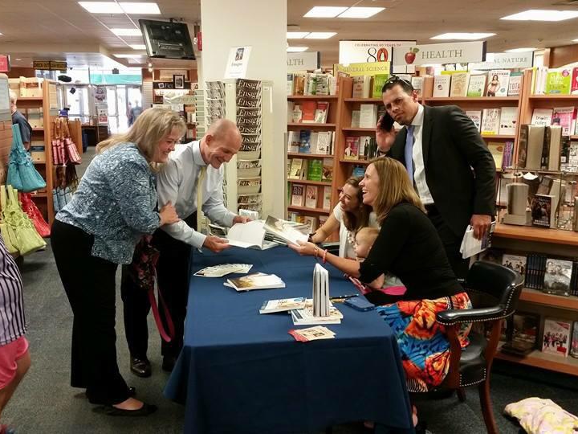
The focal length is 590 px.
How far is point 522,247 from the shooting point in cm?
353

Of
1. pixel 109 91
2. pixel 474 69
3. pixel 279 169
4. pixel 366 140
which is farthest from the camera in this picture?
pixel 109 91

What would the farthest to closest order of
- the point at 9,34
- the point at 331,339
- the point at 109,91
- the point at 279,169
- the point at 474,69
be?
the point at 109,91 > the point at 9,34 > the point at 474,69 > the point at 279,169 > the point at 331,339

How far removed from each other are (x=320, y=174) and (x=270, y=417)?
16.8ft

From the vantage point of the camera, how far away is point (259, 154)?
3998 millimetres

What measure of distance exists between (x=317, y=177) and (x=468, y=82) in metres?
2.03

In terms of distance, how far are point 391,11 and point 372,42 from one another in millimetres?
3705

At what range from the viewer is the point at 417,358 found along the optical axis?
2457 millimetres

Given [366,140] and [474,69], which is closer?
[366,140]

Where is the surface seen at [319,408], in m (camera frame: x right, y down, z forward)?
(0.10, 0.65, 1.99)

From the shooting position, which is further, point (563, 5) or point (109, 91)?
point (109, 91)

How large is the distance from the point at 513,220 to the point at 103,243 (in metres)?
2.39

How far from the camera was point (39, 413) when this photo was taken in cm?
309

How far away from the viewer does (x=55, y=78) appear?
76.6 ft

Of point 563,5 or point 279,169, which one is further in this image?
point 563,5

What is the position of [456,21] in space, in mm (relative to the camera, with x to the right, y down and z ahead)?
(3145, -3672, 11102)

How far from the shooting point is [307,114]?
688 centimetres

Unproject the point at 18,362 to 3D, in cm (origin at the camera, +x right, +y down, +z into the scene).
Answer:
(-115, 61, 249)

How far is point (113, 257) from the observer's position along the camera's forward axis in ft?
8.75

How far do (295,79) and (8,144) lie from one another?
3.10 m

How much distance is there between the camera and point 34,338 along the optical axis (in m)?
4.16

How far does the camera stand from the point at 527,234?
3375mm

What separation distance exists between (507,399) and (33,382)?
271 cm
